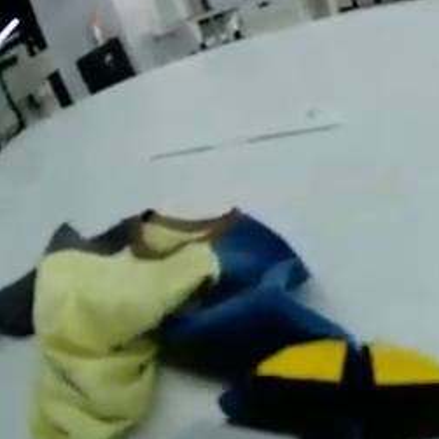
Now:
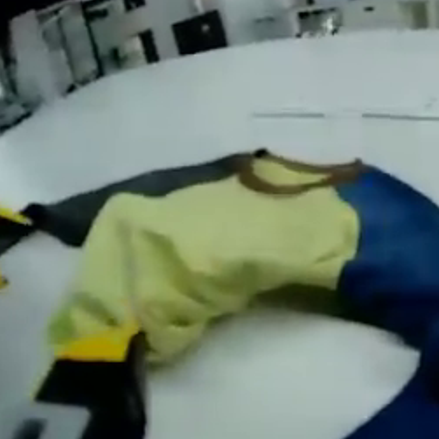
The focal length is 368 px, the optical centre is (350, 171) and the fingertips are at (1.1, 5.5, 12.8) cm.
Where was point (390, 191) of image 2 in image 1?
[255, 239]
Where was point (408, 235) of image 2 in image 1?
[266, 280]
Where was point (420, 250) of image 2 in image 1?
[277, 293]
